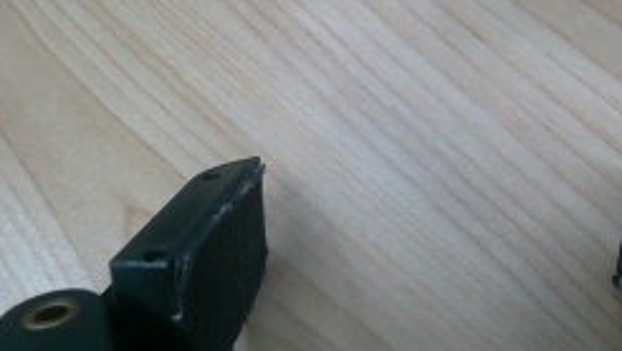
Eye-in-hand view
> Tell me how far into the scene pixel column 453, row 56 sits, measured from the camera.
~12.8 cm.
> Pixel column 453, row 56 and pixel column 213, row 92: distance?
~5.7 cm.
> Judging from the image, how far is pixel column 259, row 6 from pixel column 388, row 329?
~8.8 cm.
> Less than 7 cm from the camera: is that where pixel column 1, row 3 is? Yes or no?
No.
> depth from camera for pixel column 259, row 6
~14.3 cm.
